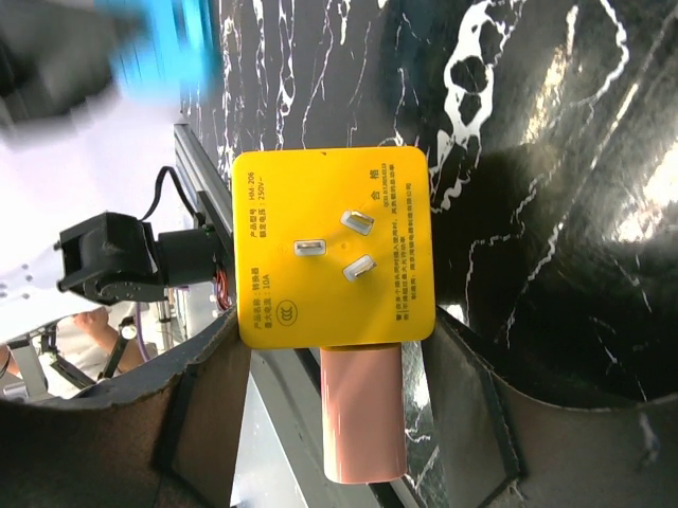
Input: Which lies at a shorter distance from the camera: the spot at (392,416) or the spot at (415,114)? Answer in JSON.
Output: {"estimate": "spot at (392,416)"}
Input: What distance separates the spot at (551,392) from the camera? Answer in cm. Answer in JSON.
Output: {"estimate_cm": 7.1}
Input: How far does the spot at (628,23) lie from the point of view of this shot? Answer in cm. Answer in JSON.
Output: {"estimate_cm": 9.5}
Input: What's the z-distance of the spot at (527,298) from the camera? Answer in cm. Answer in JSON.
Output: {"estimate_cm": 13.1}
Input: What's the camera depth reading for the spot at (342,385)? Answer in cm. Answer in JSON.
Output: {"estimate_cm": 12.6}
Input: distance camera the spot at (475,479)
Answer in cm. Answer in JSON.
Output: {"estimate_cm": 8.7}
